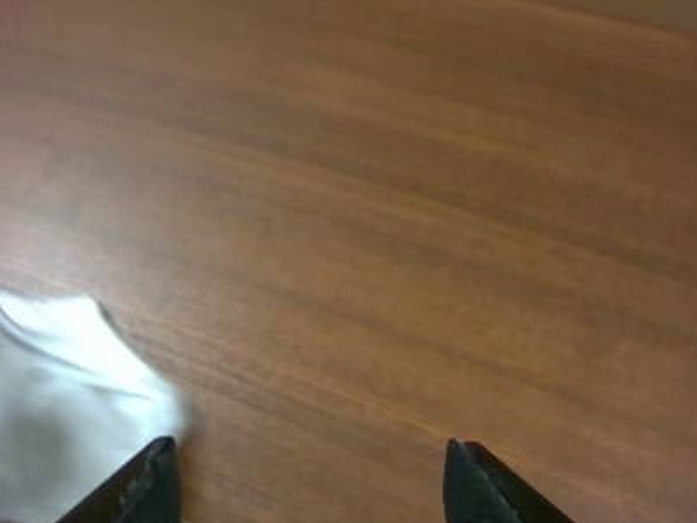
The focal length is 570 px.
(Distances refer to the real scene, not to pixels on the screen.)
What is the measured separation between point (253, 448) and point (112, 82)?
30.4 centimetres

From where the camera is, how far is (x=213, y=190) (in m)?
0.380

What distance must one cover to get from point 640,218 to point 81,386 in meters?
0.359

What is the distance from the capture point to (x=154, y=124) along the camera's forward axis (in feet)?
1.343

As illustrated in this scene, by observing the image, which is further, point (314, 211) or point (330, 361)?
point (314, 211)

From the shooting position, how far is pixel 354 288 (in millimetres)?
345

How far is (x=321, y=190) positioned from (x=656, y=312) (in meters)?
0.219

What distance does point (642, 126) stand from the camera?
413 mm

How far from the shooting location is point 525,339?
1.084 ft

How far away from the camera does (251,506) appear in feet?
0.928

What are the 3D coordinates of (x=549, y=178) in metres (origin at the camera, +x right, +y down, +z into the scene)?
(0.136, -0.056, 0.389)

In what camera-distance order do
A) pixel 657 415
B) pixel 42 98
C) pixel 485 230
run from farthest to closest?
pixel 42 98
pixel 485 230
pixel 657 415

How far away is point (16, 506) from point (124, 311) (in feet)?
0.378

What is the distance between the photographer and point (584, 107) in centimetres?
42.2

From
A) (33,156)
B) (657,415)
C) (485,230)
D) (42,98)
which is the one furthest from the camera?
(42,98)

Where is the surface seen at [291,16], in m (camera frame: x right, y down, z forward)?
(-0.048, -0.205, 0.469)

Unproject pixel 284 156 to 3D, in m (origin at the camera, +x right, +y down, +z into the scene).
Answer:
(-0.045, -0.074, 0.395)

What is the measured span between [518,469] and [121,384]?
8.64 inches

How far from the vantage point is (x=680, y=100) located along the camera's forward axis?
0.426 meters

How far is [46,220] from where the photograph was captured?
1.201ft

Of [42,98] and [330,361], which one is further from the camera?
[42,98]

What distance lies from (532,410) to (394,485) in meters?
0.085

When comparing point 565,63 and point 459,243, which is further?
point 565,63
